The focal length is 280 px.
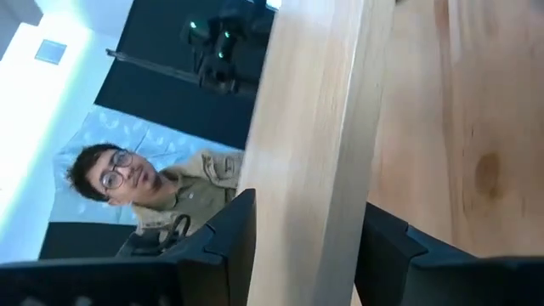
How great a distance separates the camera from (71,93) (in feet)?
8.75

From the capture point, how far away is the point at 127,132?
6.391 feet

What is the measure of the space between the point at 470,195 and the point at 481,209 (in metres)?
0.01

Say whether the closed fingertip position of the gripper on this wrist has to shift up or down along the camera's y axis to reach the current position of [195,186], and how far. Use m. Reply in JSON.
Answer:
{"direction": "down", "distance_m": 0.123}

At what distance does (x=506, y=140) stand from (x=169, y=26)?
2.29 m

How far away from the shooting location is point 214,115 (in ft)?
6.66

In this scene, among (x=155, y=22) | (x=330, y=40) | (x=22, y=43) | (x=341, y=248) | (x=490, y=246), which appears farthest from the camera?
(x=22, y=43)

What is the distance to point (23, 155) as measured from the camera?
8.093 feet

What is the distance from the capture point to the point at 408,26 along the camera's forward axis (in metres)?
0.32

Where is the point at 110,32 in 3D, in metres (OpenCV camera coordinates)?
(-1.749, -1.253, 2.855)

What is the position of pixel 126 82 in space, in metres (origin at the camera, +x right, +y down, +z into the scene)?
(-1.109, -0.514, 2.000)

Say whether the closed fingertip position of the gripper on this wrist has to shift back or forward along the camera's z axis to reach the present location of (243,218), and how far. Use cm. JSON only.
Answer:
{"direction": "back", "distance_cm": 3.1}

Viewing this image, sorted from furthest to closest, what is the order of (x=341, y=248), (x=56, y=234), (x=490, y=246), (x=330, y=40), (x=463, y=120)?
(x=56, y=234), (x=463, y=120), (x=490, y=246), (x=330, y=40), (x=341, y=248)

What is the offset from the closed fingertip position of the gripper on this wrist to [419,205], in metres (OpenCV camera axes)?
(0.115, 0.029, 0.134)

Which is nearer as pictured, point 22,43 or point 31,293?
point 31,293

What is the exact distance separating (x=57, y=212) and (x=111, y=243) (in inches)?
16.72

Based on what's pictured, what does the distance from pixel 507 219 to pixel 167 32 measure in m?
2.29

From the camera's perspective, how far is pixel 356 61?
73 mm

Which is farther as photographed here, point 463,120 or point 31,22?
point 31,22

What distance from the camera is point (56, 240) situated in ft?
5.46

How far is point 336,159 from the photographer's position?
71 millimetres

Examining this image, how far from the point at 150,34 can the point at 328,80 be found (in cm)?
230.6

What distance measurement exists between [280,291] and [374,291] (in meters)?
0.03

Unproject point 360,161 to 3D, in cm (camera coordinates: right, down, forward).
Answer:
(2.2, 0.3, 7.1)

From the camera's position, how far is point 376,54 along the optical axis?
0.241ft

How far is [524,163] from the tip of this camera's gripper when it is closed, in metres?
0.16
